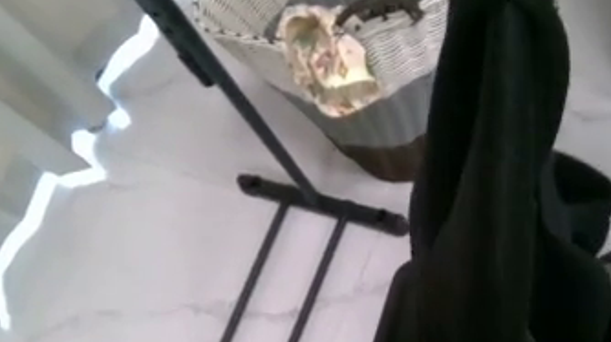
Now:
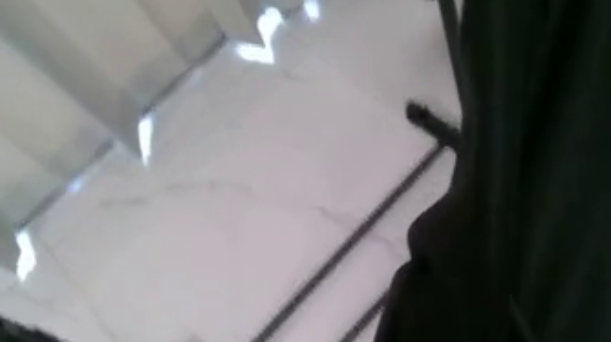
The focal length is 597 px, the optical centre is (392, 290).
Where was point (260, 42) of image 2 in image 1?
[83, 164]
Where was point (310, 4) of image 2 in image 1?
[114, 114]
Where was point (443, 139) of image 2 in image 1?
[285, 201]
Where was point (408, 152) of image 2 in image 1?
[255, 224]
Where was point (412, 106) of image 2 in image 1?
[242, 179]
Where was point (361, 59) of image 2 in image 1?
[181, 149]
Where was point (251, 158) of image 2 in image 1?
[106, 280]
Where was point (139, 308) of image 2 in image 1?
out of view
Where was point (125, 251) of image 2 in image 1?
out of view
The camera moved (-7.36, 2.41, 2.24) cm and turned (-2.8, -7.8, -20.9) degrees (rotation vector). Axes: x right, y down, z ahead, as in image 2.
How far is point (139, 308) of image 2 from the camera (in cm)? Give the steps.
Same point in image 1: out of view, so can't triangulate
Depth ≈ 128.6 cm
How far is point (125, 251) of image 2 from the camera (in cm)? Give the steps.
Same point in image 1: out of view, so can't triangulate
Depth ≈ 134.9 cm
